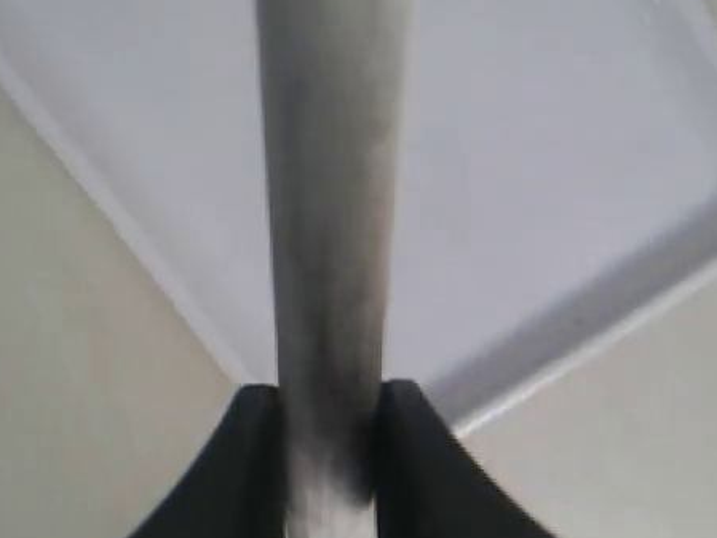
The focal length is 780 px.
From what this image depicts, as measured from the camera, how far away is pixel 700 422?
303 mm

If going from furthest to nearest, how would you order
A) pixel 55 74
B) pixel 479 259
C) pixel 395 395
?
1. pixel 479 259
2. pixel 55 74
3. pixel 395 395

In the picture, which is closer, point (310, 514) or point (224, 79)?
point (310, 514)

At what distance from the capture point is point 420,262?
277 mm

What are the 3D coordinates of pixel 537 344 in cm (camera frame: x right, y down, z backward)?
(6.3, 2.6, -28.5)

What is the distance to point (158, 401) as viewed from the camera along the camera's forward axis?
28.4 cm

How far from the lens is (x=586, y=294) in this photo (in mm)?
284

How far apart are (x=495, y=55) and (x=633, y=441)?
151mm

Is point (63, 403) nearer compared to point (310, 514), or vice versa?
point (310, 514)

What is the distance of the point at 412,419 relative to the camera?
0.103 m

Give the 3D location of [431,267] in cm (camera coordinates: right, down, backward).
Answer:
(2.6, -0.1, -27.7)

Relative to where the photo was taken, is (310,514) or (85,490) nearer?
(310,514)

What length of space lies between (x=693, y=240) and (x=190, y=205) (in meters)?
0.174

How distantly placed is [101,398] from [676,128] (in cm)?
22.0

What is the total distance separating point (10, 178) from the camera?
26.1 centimetres

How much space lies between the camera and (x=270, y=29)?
0.235ft

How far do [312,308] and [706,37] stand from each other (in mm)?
222

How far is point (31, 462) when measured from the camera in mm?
286

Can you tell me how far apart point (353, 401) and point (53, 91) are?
0.643ft

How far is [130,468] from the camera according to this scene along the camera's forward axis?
290mm

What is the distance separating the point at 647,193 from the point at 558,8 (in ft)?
0.231

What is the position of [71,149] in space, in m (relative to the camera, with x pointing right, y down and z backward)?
(-0.096, -0.040, -0.259)

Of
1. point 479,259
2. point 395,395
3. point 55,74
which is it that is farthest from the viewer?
point 479,259
